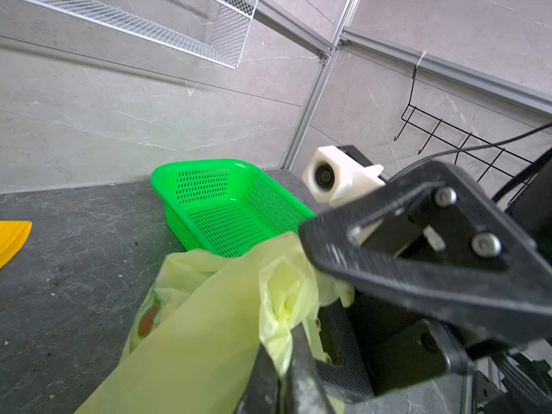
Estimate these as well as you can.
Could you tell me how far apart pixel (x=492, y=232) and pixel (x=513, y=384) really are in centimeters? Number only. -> 45
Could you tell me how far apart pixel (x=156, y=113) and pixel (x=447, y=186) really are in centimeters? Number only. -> 56
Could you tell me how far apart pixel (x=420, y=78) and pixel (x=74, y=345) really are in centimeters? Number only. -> 88
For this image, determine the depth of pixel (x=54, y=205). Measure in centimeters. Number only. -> 41
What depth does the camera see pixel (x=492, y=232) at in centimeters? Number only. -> 8
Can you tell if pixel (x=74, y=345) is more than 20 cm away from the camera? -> yes
